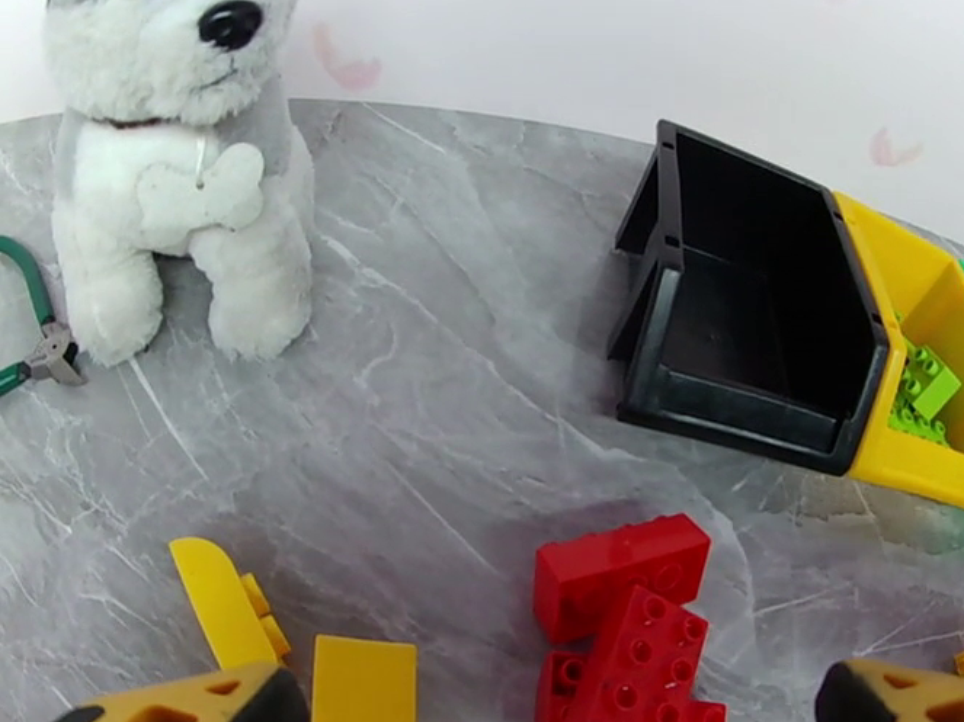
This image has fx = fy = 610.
Q1. Of the black bin at (x=749, y=339) and the yellow lego at (x=365, y=679), which one is closer to the gripper's fingertips?
A1. yellow lego

Q2. would the yellow lego at (x=365, y=679) travel farther from the camera or closer to it on its way to the yellow bin at (x=918, y=284)?
A2. farther

Q3. Is the black bin at (x=749, y=339) found to the left or right of the yellow bin at (x=918, y=284) in this wrist-cam image?
A3. left

Q4. When the yellow lego at (x=365, y=679) is moved to the yellow bin at (x=918, y=284), is the motion up or down in the image?
A4. up

